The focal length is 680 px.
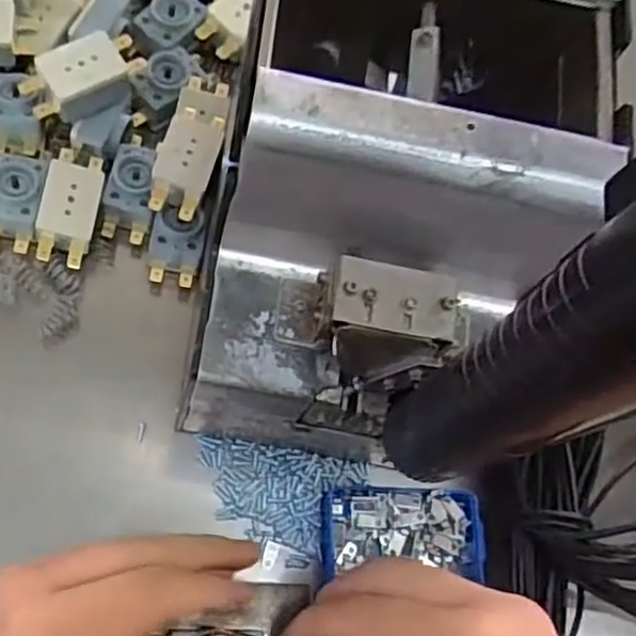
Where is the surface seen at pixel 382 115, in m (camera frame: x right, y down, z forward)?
(0.018, -0.059, 0.228)

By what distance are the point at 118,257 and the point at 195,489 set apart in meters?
0.13

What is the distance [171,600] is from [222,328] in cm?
10.1

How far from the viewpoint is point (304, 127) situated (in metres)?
0.22

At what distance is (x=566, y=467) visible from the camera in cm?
30.9

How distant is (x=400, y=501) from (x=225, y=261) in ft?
0.46

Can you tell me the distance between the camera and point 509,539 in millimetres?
304

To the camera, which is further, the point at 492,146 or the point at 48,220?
the point at 48,220

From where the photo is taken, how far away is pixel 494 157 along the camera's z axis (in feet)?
0.76

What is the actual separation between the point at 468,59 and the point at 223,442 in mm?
191

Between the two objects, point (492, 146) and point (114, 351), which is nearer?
point (492, 146)

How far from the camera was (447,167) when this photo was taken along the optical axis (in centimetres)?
22.9

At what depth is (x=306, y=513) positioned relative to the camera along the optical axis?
0.31m

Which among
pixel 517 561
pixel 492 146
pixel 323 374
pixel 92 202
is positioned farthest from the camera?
pixel 92 202

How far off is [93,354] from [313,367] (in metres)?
0.12

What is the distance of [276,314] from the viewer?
0.867 feet

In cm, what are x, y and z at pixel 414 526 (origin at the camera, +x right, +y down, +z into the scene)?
(4.4, 9.8, 31.7)

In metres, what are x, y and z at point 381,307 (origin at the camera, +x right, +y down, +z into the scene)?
(0.021, -0.002, 0.248)

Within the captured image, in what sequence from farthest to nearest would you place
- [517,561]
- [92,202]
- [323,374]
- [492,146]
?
[92,202] → [517,561] → [323,374] → [492,146]

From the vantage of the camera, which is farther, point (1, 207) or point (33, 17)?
point (33, 17)

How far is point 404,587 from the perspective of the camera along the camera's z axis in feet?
0.77

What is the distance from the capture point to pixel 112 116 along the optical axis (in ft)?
1.15
